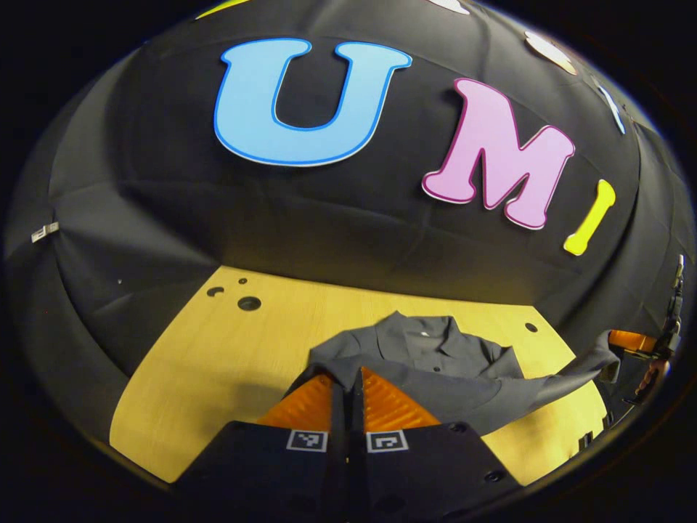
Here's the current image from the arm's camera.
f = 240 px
Please estimate how far the dark grey collared garment seen at (437, 356) lies from the pale wooden table seen at (212, 362). About 16.9 inches.
what is distance of the surface at (199, 314) to the camera About 16.5 inches.
What's the length of the vector from the surface at (410, 269) to the surface at (536, 306)? About 23.2 inches.
